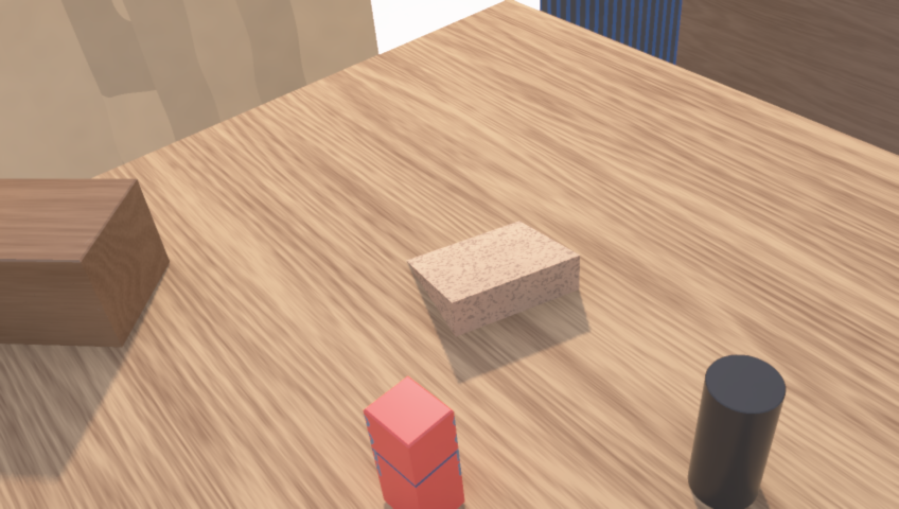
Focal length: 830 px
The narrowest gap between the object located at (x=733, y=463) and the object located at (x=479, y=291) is 11cm.
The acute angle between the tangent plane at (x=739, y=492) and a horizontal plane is 90°.
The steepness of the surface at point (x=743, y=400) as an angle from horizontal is 0°.
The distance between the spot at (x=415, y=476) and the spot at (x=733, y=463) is 12cm.
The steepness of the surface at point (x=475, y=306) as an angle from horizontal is 90°.
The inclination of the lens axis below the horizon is 40°.
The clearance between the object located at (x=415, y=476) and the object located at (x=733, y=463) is 9cm.
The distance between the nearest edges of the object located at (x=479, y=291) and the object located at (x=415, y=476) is 8cm.
